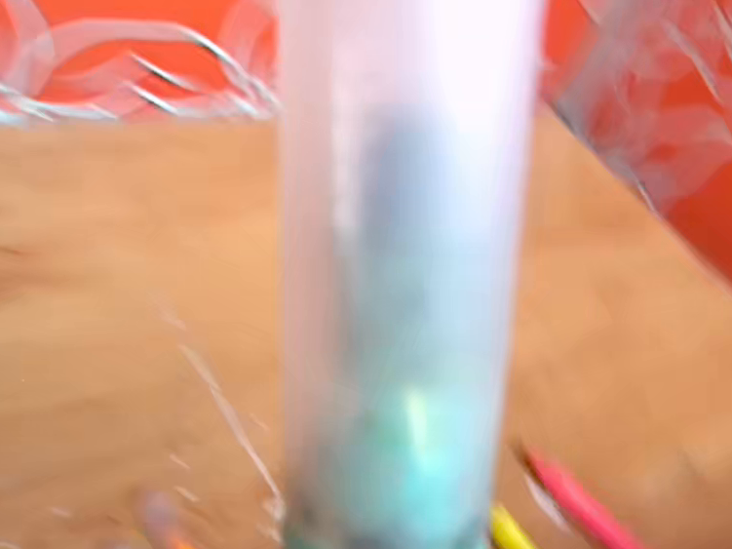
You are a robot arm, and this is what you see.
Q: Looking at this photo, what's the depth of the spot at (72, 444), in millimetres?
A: About 358 mm from the camera.
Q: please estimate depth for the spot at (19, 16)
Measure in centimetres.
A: It's about 50.4 cm away.
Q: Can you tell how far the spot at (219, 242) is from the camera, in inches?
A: Close to 19.8 in.
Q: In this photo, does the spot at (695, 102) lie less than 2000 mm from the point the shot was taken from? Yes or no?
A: yes
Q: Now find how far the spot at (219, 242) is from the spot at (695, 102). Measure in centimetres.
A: The distance is about 59.4 cm.
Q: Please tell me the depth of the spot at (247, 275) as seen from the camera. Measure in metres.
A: 0.488 m or so.
